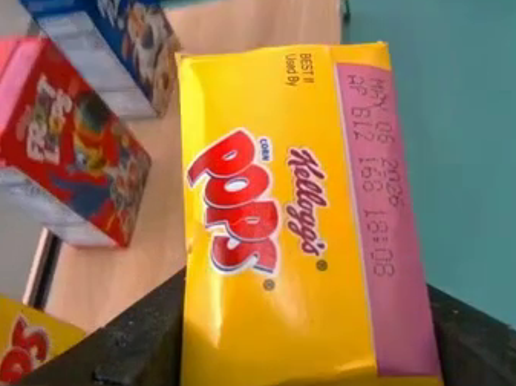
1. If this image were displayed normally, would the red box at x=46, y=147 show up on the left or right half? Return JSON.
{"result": "left"}
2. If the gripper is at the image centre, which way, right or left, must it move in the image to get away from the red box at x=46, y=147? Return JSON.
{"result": "right"}
